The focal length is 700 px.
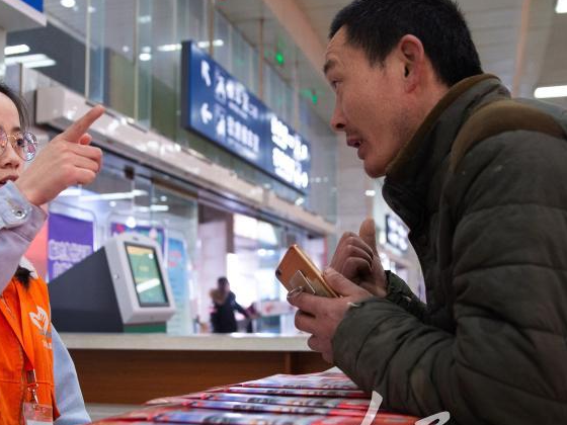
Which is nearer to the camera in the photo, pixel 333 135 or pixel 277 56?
pixel 277 56

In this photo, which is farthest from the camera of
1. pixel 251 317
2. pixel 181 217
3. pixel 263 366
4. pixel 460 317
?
pixel 251 317

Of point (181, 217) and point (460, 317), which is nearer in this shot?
point (460, 317)

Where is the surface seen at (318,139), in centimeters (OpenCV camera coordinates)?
(66, -141, 1368)

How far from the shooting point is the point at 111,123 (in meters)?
5.59

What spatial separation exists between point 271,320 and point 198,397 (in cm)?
1211

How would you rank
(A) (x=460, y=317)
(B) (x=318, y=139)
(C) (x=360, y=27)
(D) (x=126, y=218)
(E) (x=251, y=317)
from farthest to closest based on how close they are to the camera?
(B) (x=318, y=139) > (E) (x=251, y=317) > (D) (x=126, y=218) > (C) (x=360, y=27) > (A) (x=460, y=317)

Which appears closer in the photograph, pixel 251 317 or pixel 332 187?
pixel 251 317

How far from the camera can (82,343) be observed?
280 cm

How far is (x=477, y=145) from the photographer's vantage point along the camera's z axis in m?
0.91

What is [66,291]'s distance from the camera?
323cm

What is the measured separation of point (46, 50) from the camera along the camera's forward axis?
16.4 ft

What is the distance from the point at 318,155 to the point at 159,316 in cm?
1061

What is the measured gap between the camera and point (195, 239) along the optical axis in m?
8.44

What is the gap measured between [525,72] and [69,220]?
6160mm

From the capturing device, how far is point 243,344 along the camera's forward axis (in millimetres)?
2663

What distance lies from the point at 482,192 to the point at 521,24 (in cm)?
930

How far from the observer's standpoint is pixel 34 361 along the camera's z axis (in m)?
1.38

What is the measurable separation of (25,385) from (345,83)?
2.78 feet

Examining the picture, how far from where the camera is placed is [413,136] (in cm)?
112

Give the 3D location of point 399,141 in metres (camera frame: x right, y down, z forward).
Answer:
(0.20, -0.12, 1.26)

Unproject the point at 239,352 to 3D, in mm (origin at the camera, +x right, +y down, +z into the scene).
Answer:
(-180, 573, 2851)

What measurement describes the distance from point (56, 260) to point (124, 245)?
2.74 metres
